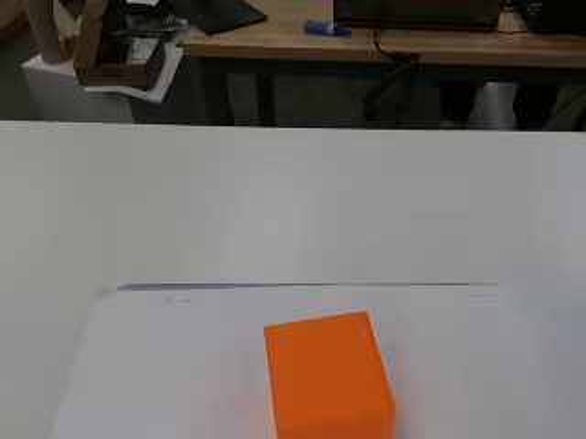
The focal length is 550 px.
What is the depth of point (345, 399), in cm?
23.1
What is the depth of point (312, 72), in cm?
124.9
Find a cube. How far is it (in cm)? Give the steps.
Position in the image: (328, 375)
Edges: (271, 387), (384, 373)
Size in pixels = √((384 − 271)² + (387 − 373)²) = 114 px
True size ≈ 4.9 cm
Depth = focal length × true size / size in pixels = 550 × 4.9 / 114 = 23.6 cm
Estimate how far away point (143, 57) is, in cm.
154.4
